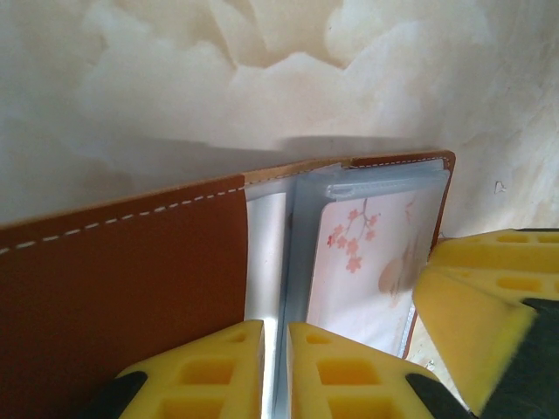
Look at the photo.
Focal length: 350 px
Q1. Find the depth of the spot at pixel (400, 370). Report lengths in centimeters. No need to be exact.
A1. 7 cm

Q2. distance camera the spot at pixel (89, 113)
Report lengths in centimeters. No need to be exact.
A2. 6 cm

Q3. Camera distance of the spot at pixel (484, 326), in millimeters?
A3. 89 mm

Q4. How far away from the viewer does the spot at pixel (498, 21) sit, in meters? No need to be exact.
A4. 0.13 m

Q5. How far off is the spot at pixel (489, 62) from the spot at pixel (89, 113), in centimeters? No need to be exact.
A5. 15 cm

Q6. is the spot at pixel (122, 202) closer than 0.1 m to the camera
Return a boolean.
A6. true

